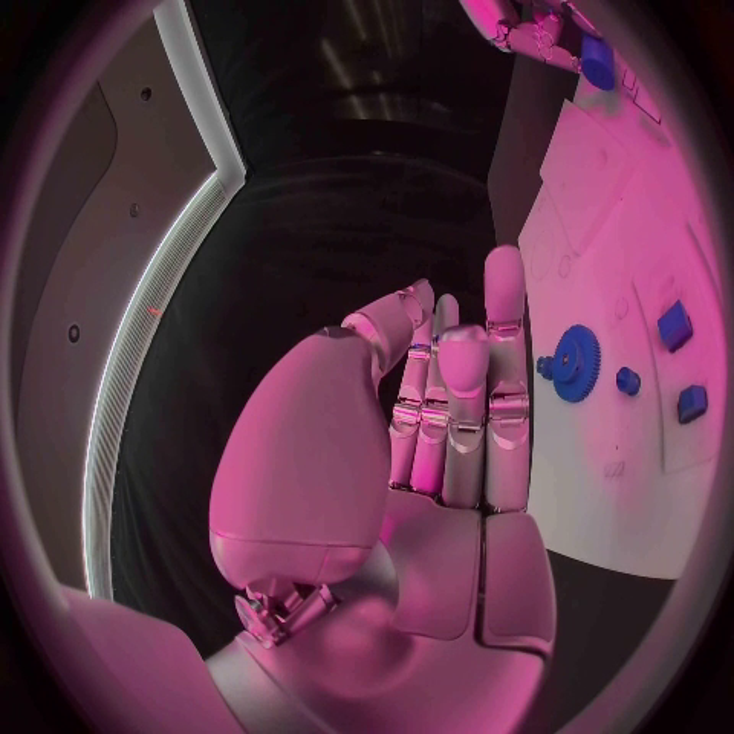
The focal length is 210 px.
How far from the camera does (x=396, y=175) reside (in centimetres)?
86.4

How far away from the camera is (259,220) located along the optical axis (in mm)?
909

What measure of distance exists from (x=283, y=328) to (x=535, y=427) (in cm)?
70.2

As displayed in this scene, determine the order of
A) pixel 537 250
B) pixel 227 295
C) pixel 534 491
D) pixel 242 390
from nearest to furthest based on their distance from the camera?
pixel 534 491, pixel 537 250, pixel 242 390, pixel 227 295

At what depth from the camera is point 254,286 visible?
2.467 feet

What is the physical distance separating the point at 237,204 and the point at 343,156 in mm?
732

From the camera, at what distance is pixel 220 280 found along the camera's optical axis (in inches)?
31.84

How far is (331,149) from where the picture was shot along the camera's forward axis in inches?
38.73

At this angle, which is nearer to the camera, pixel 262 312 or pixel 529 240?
pixel 529 240

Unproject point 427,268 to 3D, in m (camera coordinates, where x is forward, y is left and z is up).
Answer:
(0.663, -0.199, 0.270)

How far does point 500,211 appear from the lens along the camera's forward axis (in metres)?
0.413

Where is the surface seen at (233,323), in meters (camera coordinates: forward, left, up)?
(0.711, 0.547, 0.137)

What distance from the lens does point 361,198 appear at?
0.833m

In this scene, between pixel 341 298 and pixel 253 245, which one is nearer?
pixel 341 298

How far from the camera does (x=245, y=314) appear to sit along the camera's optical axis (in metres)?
0.713

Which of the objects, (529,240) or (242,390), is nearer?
(529,240)

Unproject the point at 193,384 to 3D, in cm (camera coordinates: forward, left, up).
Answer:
(65.6, 72.0, -6.1)

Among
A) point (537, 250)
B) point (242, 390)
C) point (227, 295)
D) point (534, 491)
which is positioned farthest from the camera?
point (227, 295)

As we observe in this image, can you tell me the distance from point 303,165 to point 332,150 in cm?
20.6

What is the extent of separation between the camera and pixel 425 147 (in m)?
0.815

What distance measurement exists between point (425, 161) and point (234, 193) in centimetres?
128.9

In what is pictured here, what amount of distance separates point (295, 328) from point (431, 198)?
2.414 ft

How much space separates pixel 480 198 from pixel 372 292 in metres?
0.679
